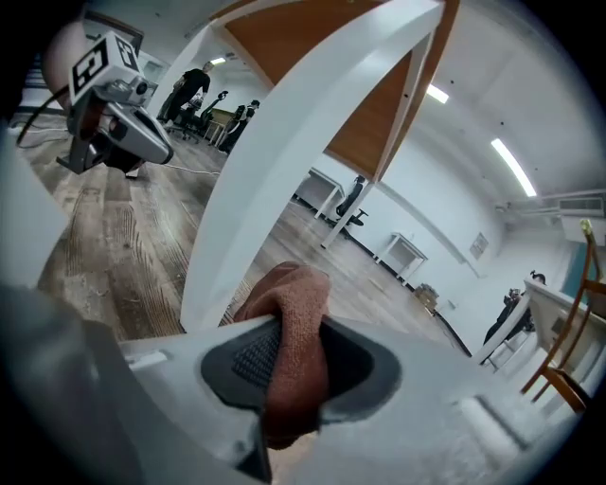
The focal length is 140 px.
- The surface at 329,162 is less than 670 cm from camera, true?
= yes
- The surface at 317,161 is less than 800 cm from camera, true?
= yes
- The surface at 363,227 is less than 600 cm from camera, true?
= yes
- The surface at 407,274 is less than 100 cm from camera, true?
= no
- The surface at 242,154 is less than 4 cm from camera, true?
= no
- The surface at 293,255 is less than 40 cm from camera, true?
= no
